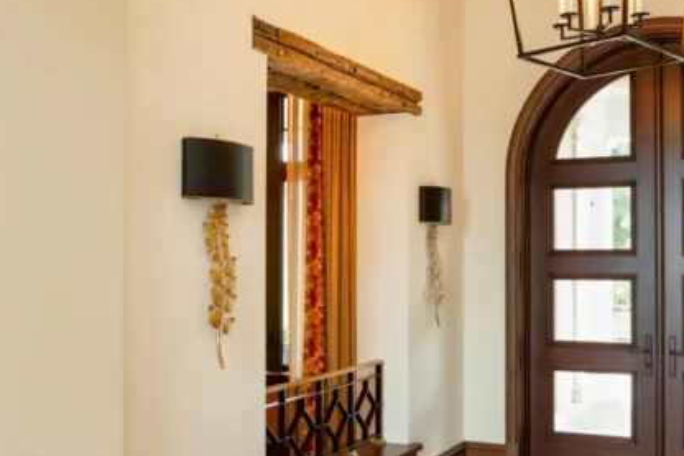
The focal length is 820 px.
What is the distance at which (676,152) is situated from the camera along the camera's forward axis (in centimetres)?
544

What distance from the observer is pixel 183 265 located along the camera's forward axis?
3.23 meters

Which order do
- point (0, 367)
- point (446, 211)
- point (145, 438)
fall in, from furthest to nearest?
point (446, 211) → point (145, 438) → point (0, 367)

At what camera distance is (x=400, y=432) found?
5.10 metres

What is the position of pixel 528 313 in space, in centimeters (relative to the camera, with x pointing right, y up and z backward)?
(138, -63, -588)

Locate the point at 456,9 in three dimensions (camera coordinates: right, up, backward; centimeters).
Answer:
(83, 157, -593)

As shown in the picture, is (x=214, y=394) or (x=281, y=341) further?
(x=281, y=341)

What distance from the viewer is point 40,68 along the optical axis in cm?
253

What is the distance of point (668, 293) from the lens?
5.44 meters

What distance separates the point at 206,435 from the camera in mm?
3322

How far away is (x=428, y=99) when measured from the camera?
215 inches

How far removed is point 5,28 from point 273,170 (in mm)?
3709

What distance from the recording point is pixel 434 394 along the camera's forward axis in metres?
5.45

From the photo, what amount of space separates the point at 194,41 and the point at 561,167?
3.32 m

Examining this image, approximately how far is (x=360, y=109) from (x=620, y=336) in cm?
242

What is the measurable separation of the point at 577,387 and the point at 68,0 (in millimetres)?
4452

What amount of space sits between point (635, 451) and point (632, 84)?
257 cm

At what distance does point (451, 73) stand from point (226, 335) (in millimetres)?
3089

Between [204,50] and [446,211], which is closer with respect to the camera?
[204,50]

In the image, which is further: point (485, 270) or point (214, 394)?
point (485, 270)

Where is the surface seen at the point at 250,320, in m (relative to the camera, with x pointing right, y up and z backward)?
(-0.39, -0.40, -3.60)

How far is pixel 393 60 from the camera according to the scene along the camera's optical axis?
5.02 meters

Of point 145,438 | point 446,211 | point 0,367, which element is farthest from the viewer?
point 446,211
